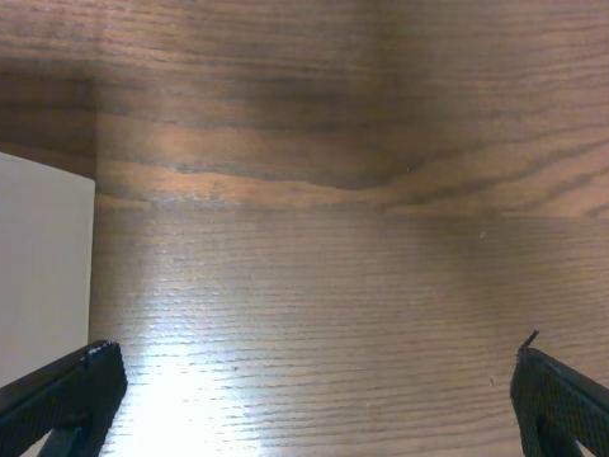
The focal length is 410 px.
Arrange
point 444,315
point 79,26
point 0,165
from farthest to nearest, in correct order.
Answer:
point 444,315, point 79,26, point 0,165

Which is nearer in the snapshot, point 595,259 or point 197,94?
point 197,94

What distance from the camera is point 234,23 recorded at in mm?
237

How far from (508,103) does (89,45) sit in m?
0.255

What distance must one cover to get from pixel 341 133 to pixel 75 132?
0.149m

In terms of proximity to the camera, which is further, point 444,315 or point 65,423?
point 444,315

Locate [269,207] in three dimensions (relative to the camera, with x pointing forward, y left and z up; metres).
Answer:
(0.241, 0.020, 0.012)

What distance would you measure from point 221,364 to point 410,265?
0.417ft

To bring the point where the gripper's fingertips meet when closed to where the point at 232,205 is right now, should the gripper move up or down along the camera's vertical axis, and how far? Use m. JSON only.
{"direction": "up", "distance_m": 0.048}

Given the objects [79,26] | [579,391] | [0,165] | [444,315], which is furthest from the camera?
[444,315]

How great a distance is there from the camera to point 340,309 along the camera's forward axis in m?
0.248

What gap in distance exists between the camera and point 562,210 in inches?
10.71

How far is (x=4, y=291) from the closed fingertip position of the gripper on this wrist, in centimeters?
11.4

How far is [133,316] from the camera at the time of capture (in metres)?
0.229

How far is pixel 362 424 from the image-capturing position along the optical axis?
250 mm

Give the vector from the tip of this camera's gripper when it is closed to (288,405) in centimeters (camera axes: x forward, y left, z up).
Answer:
(14.8, 1.1, -7.0)

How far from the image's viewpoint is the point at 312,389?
0.805 feet

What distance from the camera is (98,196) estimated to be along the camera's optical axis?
0.741ft

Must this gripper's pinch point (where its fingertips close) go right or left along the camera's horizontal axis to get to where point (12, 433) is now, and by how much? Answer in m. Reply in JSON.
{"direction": "left", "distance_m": 0.047}

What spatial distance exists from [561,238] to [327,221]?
6.34 inches

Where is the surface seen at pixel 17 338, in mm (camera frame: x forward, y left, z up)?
(149, 103, -40)

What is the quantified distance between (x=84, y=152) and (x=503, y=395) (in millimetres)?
294

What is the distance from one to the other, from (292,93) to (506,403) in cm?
24.0

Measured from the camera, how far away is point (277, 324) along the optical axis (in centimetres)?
24.2

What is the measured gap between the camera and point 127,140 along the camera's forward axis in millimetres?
228

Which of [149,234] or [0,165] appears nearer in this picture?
[0,165]

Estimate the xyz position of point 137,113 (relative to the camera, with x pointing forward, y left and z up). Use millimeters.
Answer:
(229, 92, 64)
